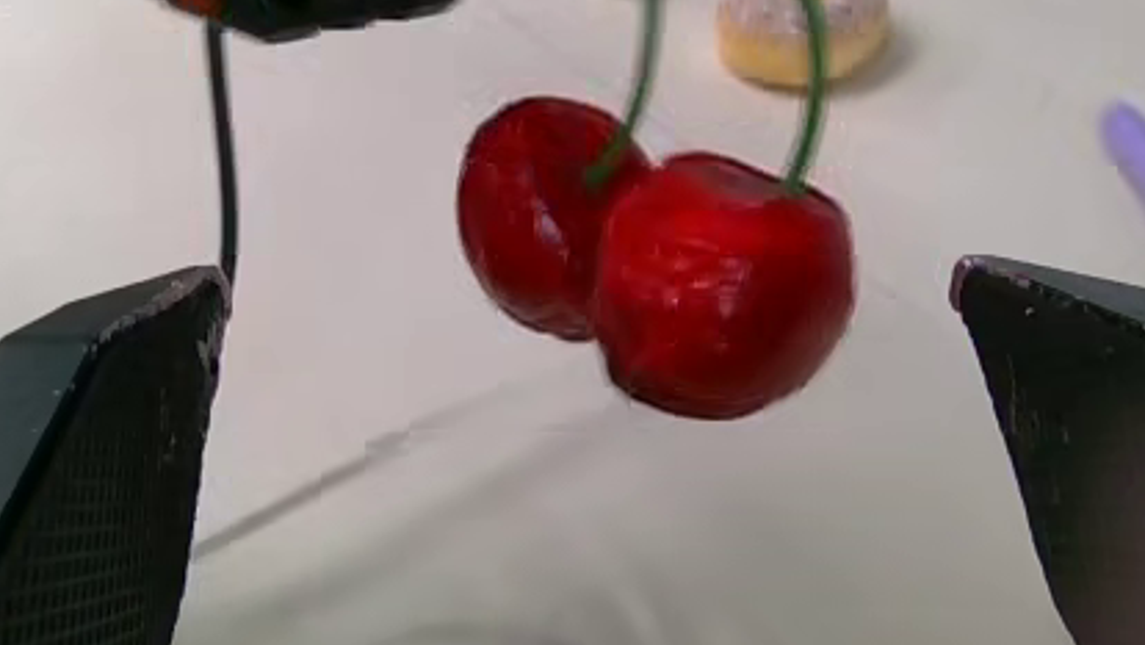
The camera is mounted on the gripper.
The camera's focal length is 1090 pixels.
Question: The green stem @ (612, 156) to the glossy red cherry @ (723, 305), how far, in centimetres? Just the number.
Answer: 3

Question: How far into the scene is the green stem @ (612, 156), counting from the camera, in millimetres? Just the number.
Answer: 129

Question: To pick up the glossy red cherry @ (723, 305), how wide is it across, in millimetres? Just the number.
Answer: 25

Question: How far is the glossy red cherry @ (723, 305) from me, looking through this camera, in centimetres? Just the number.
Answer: 10

